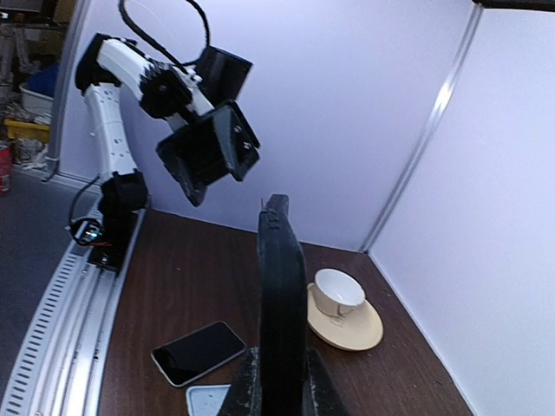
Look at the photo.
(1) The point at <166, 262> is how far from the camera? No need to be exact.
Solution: About 0.56 meters.
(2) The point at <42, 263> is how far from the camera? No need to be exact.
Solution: About 0.40 meters.
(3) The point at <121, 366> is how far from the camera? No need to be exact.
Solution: About 0.33 meters.
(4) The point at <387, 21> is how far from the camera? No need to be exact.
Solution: About 0.65 meters.
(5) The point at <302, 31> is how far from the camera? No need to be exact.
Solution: About 0.63 meters.
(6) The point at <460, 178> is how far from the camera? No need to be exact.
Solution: About 0.71 meters.
